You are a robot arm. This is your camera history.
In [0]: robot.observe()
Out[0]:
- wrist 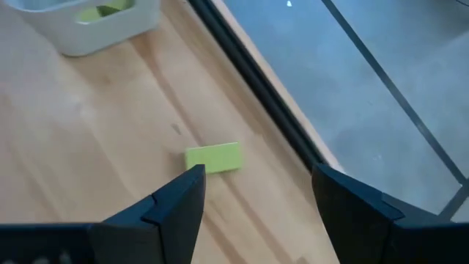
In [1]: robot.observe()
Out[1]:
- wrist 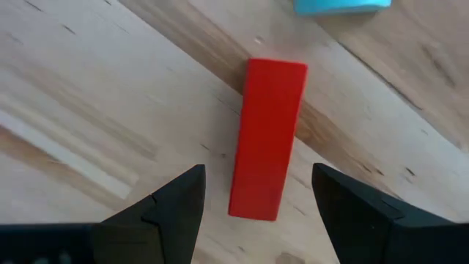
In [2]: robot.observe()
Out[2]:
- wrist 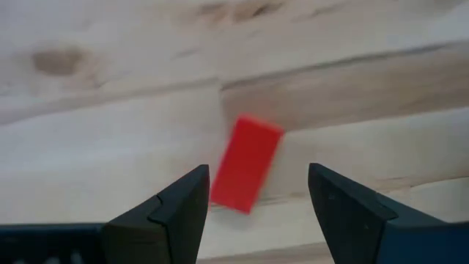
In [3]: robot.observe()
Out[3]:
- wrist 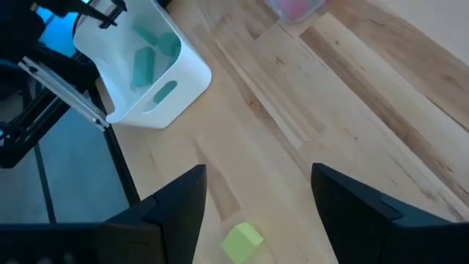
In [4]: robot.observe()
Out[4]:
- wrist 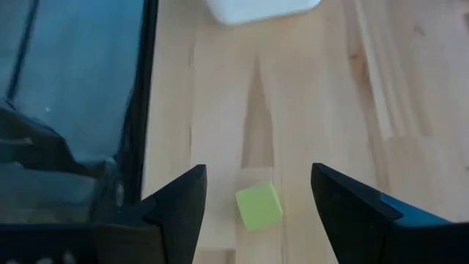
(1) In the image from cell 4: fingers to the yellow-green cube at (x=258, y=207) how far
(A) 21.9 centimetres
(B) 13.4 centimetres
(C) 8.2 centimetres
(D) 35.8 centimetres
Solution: C
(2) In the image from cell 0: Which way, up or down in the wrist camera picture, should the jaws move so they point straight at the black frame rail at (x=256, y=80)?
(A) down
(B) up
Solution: B
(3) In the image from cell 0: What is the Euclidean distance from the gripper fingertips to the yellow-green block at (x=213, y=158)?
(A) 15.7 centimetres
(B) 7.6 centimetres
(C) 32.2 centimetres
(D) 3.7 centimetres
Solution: A
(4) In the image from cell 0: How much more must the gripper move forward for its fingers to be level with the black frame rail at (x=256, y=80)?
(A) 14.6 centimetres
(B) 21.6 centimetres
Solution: B
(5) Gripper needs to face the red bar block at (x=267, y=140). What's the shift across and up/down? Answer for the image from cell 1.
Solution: 0.2 centimetres to the right, 1.6 centimetres up
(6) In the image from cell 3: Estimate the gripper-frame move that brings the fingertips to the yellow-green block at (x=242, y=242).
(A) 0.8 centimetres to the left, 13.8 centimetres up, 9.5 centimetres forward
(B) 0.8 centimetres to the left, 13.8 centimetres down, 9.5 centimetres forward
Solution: B
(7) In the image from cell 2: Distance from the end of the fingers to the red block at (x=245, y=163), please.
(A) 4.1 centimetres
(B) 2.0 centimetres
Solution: A
